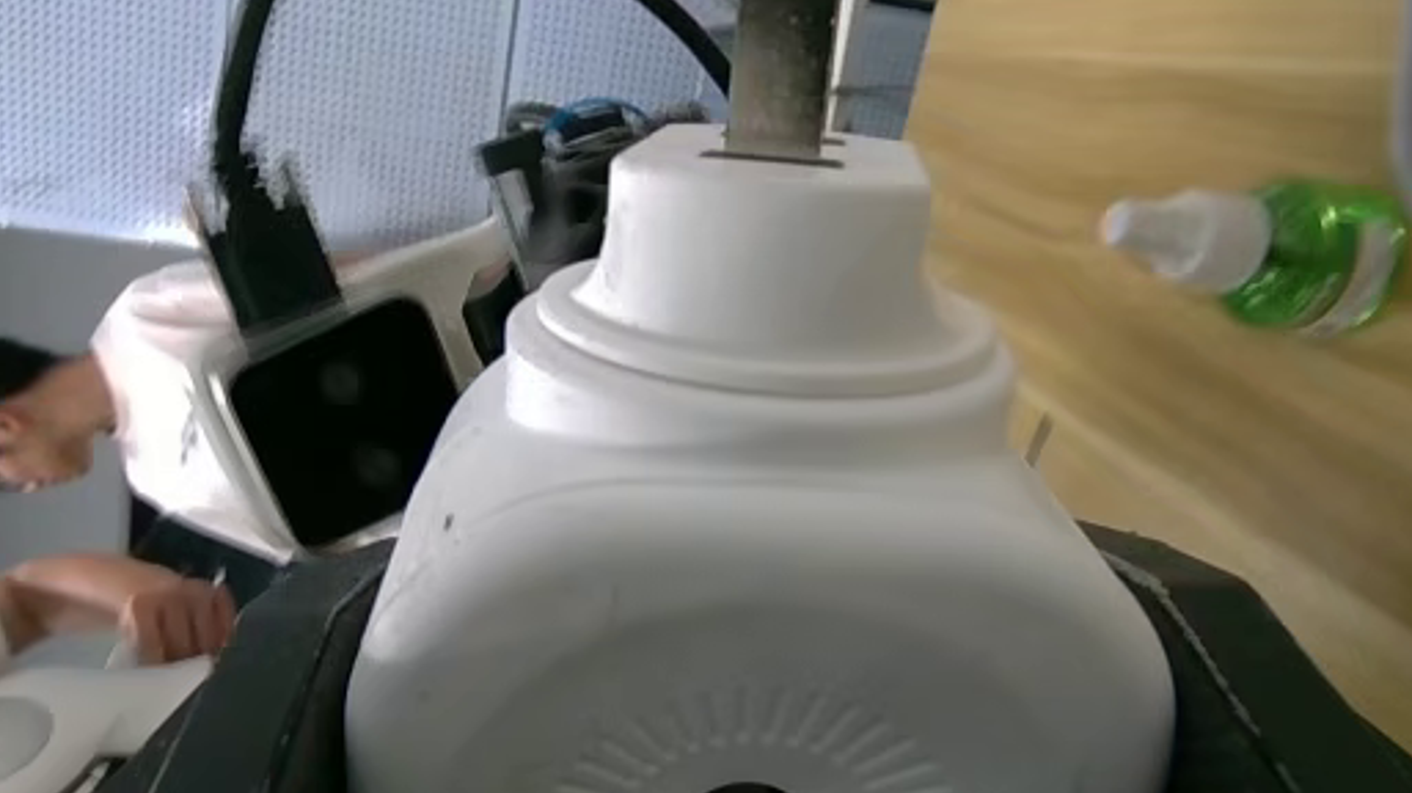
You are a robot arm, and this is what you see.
Q: To pick up the small green liquid bottle at <1303, 257>, how wide is it across?
1. 1 centimetre 2. 2 centimetres 3. 4 centimetres
A: 3
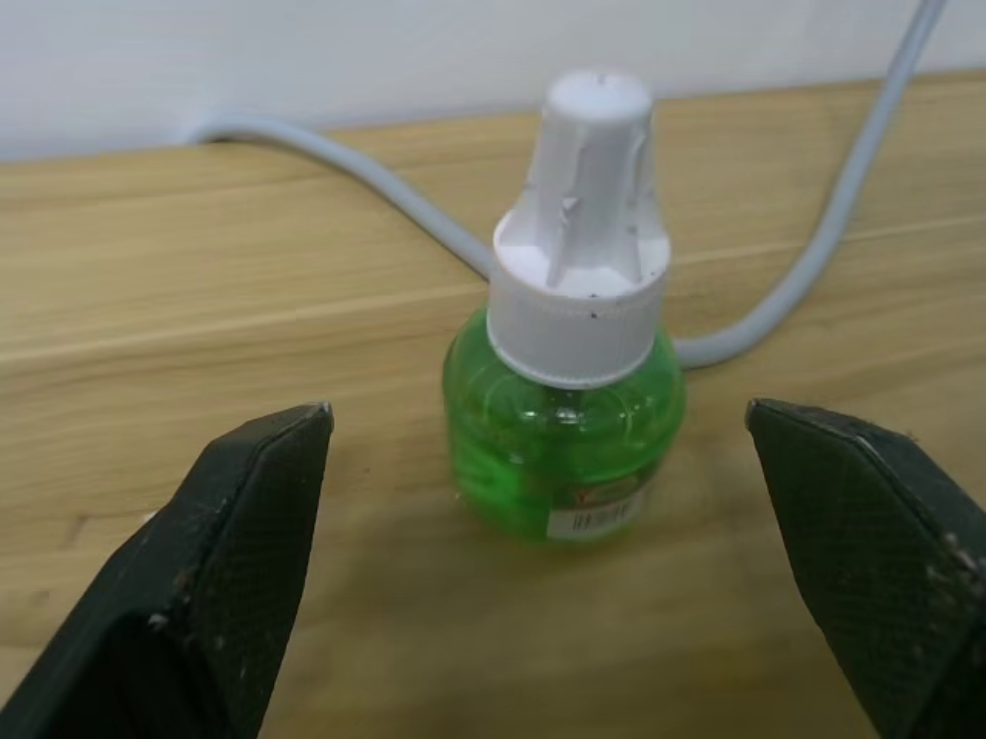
Q: To pick up the tall white ribbed cap at <583, 250>, how wide is it across?
1. 2 centimetres 2. 7 centimetres 3. 14 centimetres 4. 4 centimetres
A: 1
